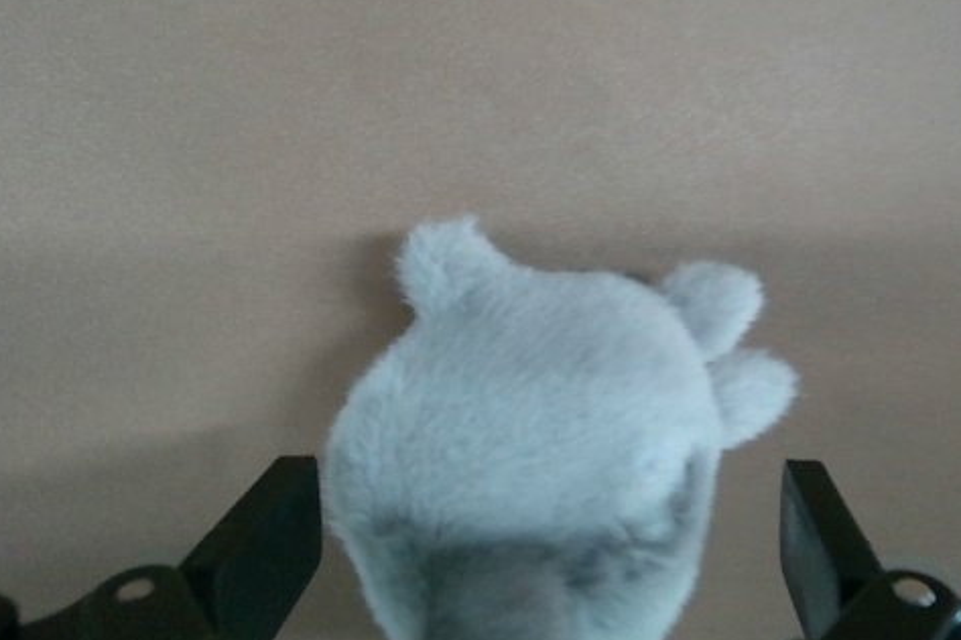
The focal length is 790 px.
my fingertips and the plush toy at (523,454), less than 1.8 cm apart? No.
